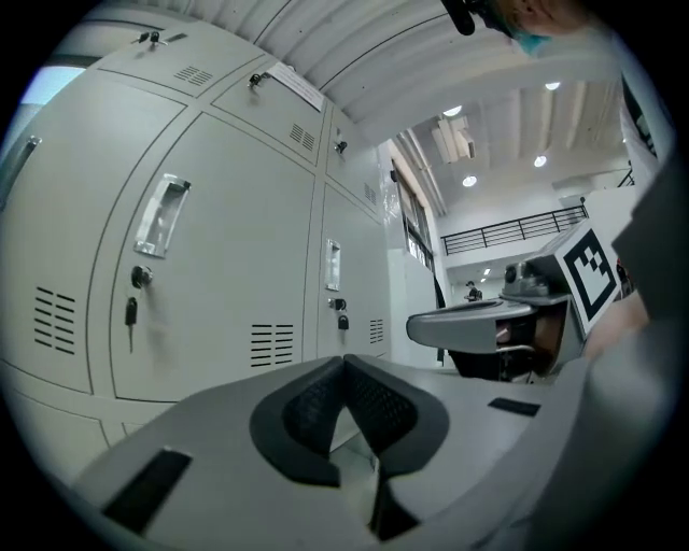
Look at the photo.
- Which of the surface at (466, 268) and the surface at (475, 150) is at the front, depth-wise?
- Looks like the surface at (475, 150).
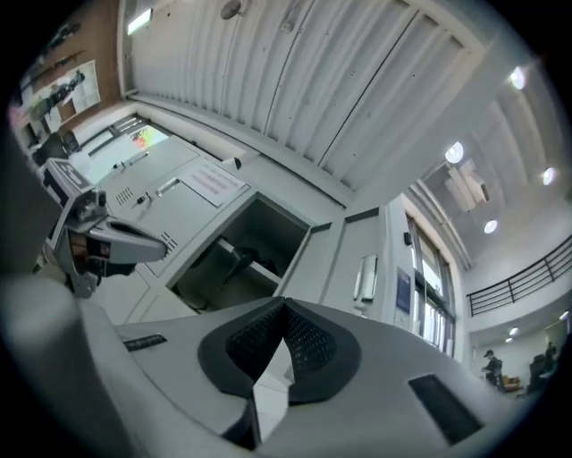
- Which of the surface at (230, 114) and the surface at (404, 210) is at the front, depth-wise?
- Looks like the surface at (230, 114).
